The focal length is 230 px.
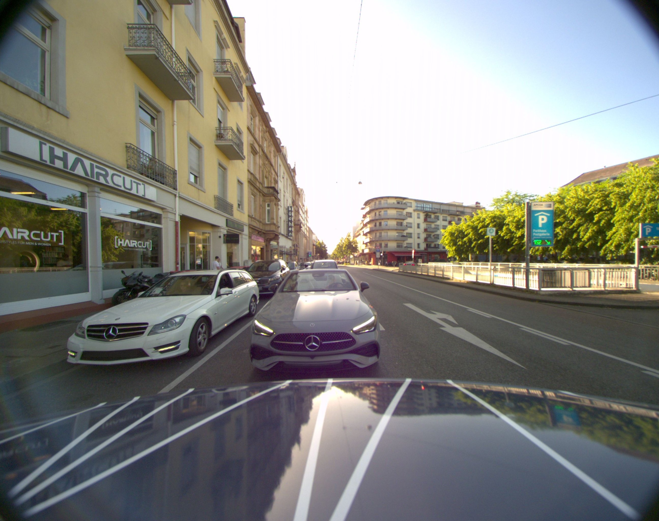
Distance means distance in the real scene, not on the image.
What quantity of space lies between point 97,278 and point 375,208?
59742 millimetres

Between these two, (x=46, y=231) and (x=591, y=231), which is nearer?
(x=46, y=231)

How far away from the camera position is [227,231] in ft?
51.6

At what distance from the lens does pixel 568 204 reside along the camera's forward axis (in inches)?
749

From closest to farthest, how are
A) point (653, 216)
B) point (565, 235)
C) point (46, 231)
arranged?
point (46, 231) < point (653, 216) < point (565, 235)

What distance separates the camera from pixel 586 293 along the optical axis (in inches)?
373

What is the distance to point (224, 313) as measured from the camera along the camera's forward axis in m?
4.88

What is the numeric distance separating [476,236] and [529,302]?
23496 millimetres

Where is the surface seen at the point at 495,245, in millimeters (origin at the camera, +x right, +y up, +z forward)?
(18945, 1972, 26599)

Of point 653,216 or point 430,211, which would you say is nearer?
point 653,216

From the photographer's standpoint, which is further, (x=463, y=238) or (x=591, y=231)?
(x=463, y=238)

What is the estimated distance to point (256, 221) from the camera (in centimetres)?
2102

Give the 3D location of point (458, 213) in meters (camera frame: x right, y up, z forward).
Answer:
(38.28, 14.74, 69.51)

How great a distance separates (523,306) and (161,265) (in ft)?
46.6

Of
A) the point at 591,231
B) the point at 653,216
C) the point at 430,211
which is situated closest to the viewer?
the point at 653,216

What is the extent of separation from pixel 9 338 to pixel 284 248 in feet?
87.0

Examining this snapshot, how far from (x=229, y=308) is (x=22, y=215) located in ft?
35.5

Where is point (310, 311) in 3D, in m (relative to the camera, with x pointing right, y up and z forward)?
(-0.31, -0.73, 3.50)

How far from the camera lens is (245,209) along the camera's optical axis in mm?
18587

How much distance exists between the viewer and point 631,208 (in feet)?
48.0

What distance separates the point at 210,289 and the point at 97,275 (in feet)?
13.5

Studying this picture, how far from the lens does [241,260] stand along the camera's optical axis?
18.0 m

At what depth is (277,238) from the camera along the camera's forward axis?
2571 cm
